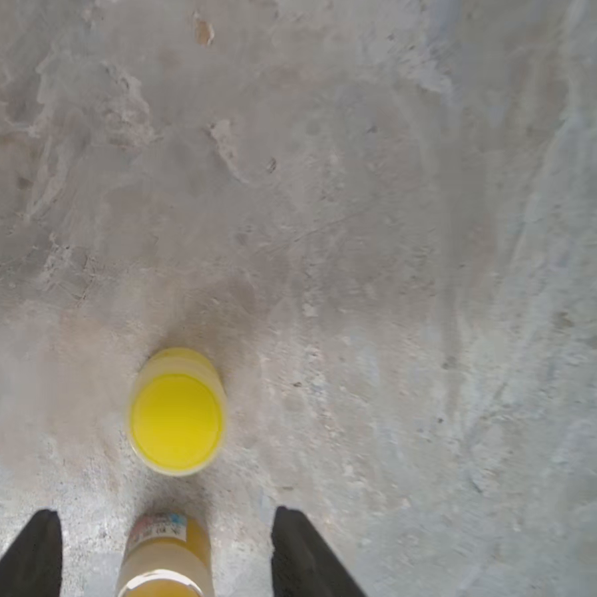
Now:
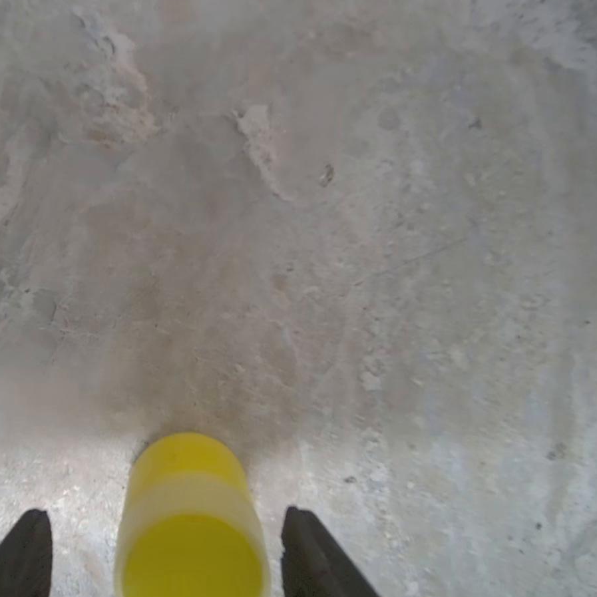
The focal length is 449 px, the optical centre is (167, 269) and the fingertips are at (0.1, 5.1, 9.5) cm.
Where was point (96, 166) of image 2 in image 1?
[116, 162]
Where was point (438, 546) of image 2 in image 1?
[366, 437]
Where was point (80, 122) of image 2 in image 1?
[105, 134]
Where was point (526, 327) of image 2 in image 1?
[418, 269]
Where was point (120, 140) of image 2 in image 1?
[131, 144]
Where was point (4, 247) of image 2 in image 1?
[53, 217]
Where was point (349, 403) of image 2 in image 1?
[294, 326]
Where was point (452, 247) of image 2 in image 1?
[361, 213]
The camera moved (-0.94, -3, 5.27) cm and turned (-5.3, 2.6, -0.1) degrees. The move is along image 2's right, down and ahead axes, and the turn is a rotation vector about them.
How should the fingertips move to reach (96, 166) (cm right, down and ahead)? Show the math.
Match in image 1: (116, 162)
Lens distortion: small, but non-square pixels can throw off triangulation
Depth by eye ≈ 12.0 cm
Right of the camera ≈ -1.9 cm
Down from the camera ≈ -2.6 cm
Offset = (right, down, depth) − fingertips = (-1.9, -2.6, 12.0) − (0.1, 5.1, 9.5) = (-2.0, -7.7, 2.5) cm
If I closed now, would that point be between the fingertips? no
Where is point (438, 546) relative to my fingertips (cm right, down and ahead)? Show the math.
Match in image 1: (366, 437)
Lens distortion: small
Corrected for the turn = (366, 437) rotated by (5.3, -2.6, 0.1) degrees = (336, 389)
Parallax in y = 389 − 546 = -157 px
Pixels from centre = 389 − 269 = 120 px
Depth = (focal length × move down − pixels from centre × move ahead) / parallax = (449 × (-3) − 120 × 5.27) / (-157) = (-1347 − 632.4) / (-157) = -1979.4 / (-157) = 12.6 cm
Right of the camera ≈ 7.6 cm
Down from the camera ≈ 7.3 cm
Offset = (right, down, depth) − fingertips = (7.6, 7.3, 12.6) − (0.1, 5.1, 9.5) = (7.5, 2.2, 3.1) cm
If I closed now, would that point be between the fingertips? no
